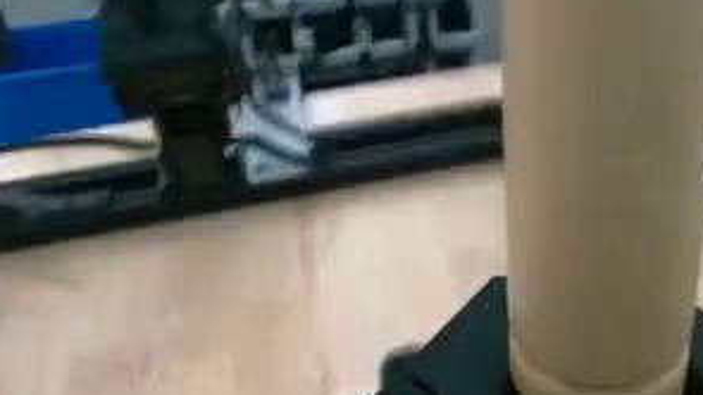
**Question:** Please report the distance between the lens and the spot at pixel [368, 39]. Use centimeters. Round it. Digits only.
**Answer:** 222

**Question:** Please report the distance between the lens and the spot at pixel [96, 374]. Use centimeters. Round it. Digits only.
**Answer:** 48

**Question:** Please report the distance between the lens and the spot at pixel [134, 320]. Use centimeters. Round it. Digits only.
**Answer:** 51

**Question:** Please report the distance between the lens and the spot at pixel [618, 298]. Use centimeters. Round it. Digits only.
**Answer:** 6

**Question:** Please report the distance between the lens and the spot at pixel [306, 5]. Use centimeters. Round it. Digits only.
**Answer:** 214

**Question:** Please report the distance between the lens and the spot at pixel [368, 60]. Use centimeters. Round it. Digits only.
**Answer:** 225

